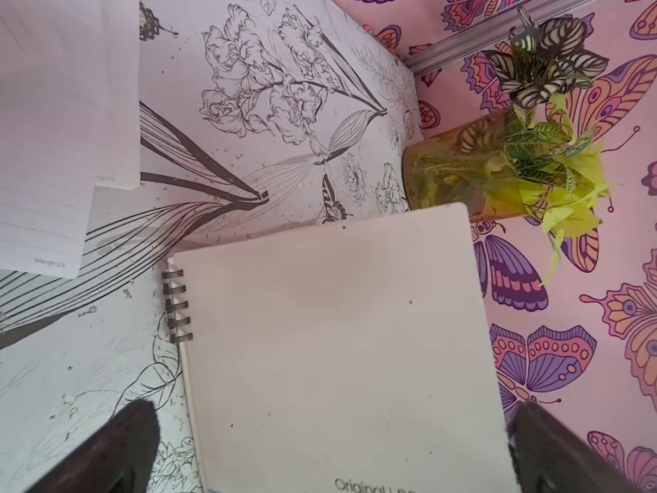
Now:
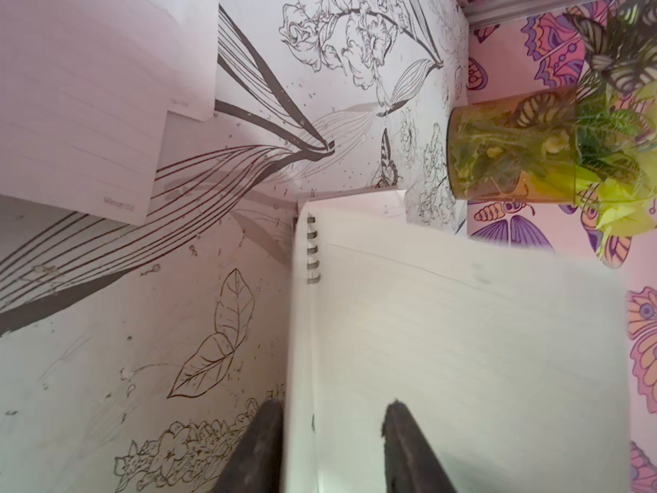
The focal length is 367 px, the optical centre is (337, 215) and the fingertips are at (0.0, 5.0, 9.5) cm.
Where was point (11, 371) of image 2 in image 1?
out of view
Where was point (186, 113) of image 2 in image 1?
[113, 186]
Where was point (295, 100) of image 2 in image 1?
[222, 163]
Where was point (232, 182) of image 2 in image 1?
[163, 235]
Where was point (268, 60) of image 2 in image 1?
[191, 135]
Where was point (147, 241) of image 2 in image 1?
[83, 288]
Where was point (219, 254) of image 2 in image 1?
[154, 295]
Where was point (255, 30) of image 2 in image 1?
[175, 114]
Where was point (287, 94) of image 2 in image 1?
[212, 159]
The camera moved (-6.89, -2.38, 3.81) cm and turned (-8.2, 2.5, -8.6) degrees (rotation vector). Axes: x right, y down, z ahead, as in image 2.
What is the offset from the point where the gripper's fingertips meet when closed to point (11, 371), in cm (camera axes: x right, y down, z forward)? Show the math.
Match in image 1: out of view, so can't triangulate
Depth by eye ≈ 12.4 cm
Right of the camera ≈ -11.1 cm
Down from the camera ≈ 5.0 cm
From the fingertips = (right, down, depth) - fingertips = (-11.1, 5.0, 12.4) - (0.0, 5.0, 9.5) = (-11.1, 0.0, 2.9) cm
Between the fingers? no
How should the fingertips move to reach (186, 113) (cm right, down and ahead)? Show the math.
Match in image 1: (113, 186)
Lens distortion: small
Corrected for the turn = (113, 186) rotated by (8.2, -2.5, 8.6) degrees = (95, 94)
Shift in x = 95 - 186 = -91 px
Pixels from centre = 95 - 337 = -242 px
Depth = (focal length × move right - pixels from centre × move ahead) / shift = (367 × (-6.89) - (-242) × 3.81) / (-91) = (-2528.63 - (-922.02)) / (-91) = -1606.61 / (-91) = 17.7 cm
Right of the camera ≈ -7.3 cm
Down from the camera ≈ -4.6 cm
From the fingertips = (right, down, depth) - fingertips = (-7.3, -4.6, 17.7) - (0.0, 5.0, 9.5) = (-7.3, -9.6, 8.2) cm
Between the fingers? no
